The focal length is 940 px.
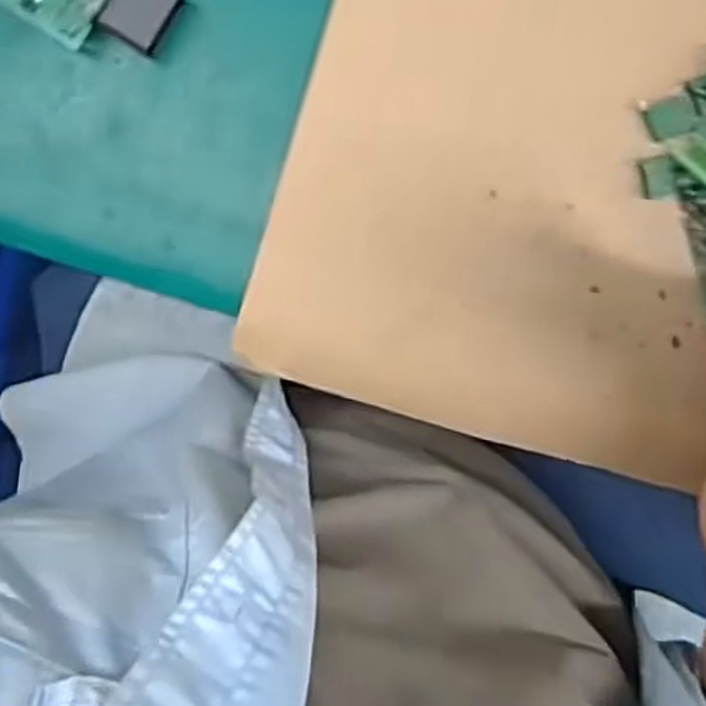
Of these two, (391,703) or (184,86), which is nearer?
(391,703)

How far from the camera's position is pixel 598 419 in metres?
0.433

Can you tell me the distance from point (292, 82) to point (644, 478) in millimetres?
239

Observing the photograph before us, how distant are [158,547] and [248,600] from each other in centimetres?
5.5

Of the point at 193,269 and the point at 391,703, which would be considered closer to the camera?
the point at 391,703

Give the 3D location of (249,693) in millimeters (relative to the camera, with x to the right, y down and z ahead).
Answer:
(-28, 89, 255)

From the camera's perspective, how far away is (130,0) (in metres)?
0.388

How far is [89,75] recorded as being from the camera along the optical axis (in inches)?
16.17

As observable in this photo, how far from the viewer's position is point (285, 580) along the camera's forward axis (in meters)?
0.304

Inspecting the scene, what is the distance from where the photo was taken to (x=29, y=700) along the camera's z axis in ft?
0.772

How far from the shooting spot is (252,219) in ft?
1.354

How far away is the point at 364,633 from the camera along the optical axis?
13.56 inches

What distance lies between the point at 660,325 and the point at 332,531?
168mm

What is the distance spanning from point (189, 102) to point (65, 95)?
0.193ft

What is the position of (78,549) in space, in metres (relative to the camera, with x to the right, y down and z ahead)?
(-0.091, 0.065, 0.313)

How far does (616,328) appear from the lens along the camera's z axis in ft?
1.381

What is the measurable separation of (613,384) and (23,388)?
1.261 feet

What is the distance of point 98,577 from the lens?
0.971 feet

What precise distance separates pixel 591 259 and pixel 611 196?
0.094 ft

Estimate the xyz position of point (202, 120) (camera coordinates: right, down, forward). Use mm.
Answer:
(-68, -105, 409)
